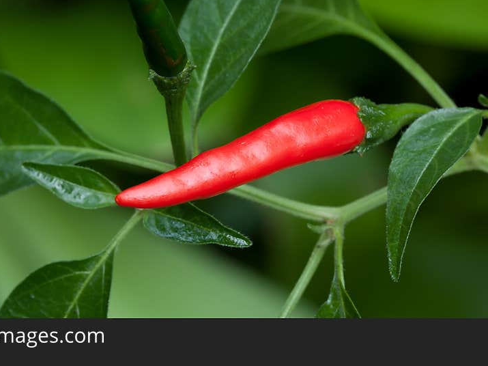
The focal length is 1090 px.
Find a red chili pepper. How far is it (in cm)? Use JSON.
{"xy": [254, 155], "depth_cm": 19.2}
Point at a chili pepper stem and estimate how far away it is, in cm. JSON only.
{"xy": [175, 107], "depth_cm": 19.0}
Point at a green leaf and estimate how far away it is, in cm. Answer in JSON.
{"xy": [232, 21], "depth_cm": 22.1}
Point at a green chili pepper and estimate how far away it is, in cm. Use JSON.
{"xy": [153, 24], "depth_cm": 17.6}
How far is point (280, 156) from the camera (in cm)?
19.3
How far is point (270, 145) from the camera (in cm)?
19.3
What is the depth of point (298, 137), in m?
0.195
